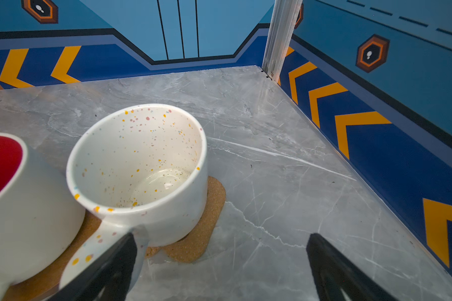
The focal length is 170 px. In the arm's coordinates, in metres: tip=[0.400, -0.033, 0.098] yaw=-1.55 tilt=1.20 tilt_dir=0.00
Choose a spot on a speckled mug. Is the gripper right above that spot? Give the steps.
Speckled mug: at (136, 170)
Going straight down, the gripper lands at: (217, 269)
Offset right in the image ~ -0.088 m
Offset up in the image ~ 0.078 m
Image right, in the arm's axes = (cos(yaw), sin(yaw)) = (cos(-1.55), sin(-1.55)) = (0.021, -1.000)
Image up, in the arm's axes = (-sin(yaw), cos(yaw)) = (1.000, 0.021)
Move = offset right * image right + offset up * image up = -0.088 * (0.021, -1.000) + 0.078 * (1.000, 0.021) = (0.076, 0.090) m
Target = tip + move = (0.400, -0.033) + (0.076, 0.090) = (0.476, 0.057) m
Length of the move = sqrt(0.076**2 + 0.090**2) = 0.118 m
Lined up (within 0.02 m)? 0.118 >= 0.02, so no
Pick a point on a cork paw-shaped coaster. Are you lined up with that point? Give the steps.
Cork paw-shaped coaster: at (187, 250)
Going straight down, the gripper lands at: (217, 269)
Offset right in the image ~ -0.030 m
Offset up in the image ~ 0.014 m
Image right, in the arm's axes = (cos(yaw), sin(yaw)) = (cos(-1.55), sin(-1.55)) = (0.021, -1.000)
Image up, in the arm's axes = (-sin(yaw), cos(yaw)) = (1.000, 0.021)
Move = offset right * image right + offset up * image up = -0.030 * (0.021, -1.000) + 0.014 * (1.000, 0.021) = (0.013, 0.030) m
Target = tip + move = (0.400, -0.033) + (0.013, 0.030) = (0.413, -0.003) m
Length of the move = sqrt(0.013**2 + 0.030**2) = 0.033 m
Lined up (within 0.02 m)? 0.033 >= 0.02, so no
